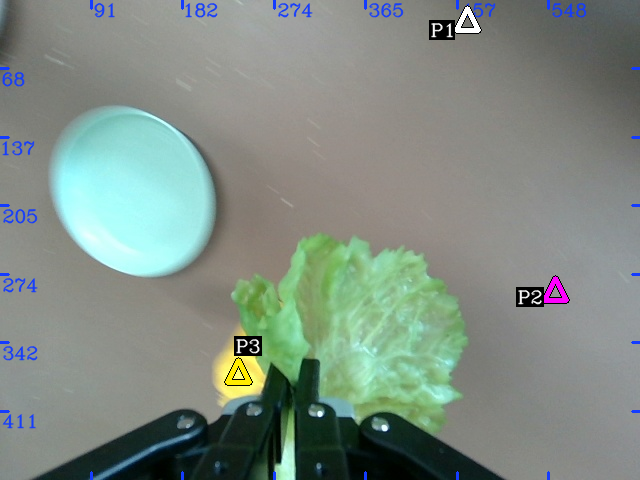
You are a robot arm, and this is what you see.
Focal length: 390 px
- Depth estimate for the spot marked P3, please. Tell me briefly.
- It's roughly 36.7 cm from the lens.
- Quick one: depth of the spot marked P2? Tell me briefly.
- Roughly 45.0 cm from the viewpoint.
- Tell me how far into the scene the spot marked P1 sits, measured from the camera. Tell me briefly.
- About 39.3 cm.
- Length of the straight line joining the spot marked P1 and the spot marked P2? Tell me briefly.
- It's about 31.5 cm.
